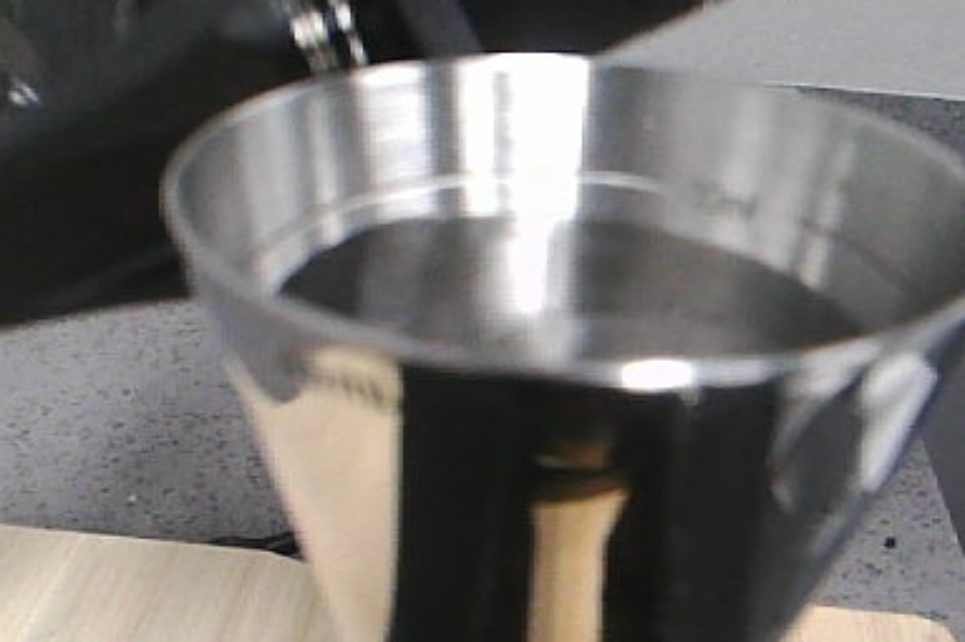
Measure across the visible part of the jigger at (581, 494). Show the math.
True size ≈ 3.7 cm
Edge pixels: (318, 584), (941, 373)
Apparent size = √((941 − 318)² + (584 − 373)²) = 658 px
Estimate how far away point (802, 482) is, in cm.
6.1
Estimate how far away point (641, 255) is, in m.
0.103
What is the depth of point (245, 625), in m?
0.304
